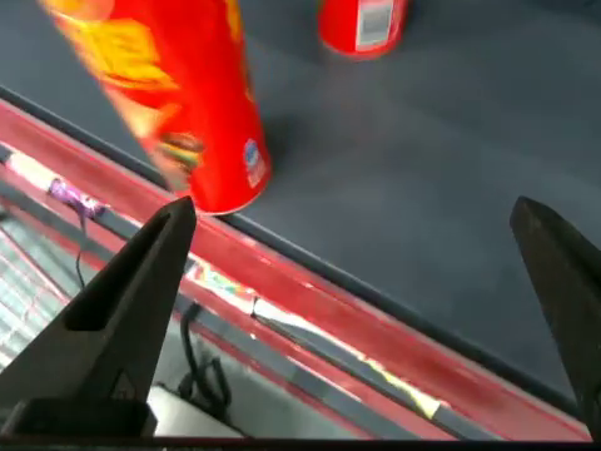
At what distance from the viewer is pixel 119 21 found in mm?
145

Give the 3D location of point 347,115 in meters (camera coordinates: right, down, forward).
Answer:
(0.037, -0.085, 0.318)

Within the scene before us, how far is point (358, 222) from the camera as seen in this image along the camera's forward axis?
0.27m

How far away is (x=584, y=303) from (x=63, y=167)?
347mm

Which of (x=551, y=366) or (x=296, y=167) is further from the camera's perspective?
(x=296, y=167)

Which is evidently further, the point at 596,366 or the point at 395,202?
the point at 395,202

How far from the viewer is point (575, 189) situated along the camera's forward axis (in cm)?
27.9

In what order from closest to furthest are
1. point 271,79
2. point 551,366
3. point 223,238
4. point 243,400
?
point 551,366
point 223,238
point 271,79
point 243,400

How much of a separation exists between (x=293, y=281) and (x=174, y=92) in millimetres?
133

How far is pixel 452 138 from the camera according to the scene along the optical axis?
0.30 metres

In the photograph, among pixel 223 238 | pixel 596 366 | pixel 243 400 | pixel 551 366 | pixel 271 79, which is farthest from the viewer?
pixel 243 400

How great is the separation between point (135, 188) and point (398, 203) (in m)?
0.19

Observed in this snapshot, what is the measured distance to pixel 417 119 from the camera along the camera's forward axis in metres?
0.32

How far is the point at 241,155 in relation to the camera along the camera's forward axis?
9.26 inches

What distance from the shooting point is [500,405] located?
22.2cm

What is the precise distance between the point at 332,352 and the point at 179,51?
1.800ft

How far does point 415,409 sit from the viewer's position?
2.006 ft

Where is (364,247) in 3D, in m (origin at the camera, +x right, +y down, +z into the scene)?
(0.042, 0.014, 0.262)

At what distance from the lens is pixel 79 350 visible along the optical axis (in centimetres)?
7.6

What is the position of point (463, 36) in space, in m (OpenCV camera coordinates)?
(0.146, -0.167, 0.359)

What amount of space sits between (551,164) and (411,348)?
174mm

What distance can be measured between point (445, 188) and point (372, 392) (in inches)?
17.59

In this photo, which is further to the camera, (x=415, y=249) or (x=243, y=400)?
(x=243, y=400)
